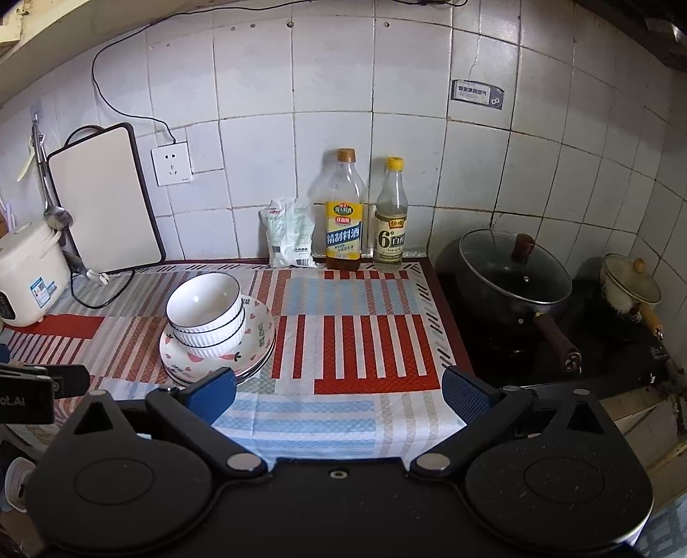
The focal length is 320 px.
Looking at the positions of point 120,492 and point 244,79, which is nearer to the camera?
point 120,492

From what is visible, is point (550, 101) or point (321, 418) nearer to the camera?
point (321, 418)

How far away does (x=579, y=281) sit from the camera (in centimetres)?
77.4

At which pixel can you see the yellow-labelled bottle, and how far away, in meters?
(345, 219), 0.616 meters

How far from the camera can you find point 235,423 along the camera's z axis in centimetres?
41.5

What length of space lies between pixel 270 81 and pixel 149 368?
0.56 meters

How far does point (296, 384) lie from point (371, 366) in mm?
122

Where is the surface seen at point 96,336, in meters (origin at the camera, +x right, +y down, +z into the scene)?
(-0.506, 0.084, 0.528)

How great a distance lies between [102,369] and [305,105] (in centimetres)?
62.8

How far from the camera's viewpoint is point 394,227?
619mm

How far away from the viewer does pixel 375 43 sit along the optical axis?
44.1 cm

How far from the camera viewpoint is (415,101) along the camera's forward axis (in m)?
0.52

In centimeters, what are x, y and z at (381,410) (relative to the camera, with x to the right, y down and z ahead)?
(6.3, 16.4, 43.6)

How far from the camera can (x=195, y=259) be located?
0.74m

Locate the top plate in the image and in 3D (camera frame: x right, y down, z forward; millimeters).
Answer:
[258, 333], at (-130, 61, 516)

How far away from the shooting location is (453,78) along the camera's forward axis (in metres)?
0.48

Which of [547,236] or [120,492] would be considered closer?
[120,492]

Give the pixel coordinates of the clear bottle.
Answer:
[390, 223]

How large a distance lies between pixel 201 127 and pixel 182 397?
618mm

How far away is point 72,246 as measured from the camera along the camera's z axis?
63.2cm
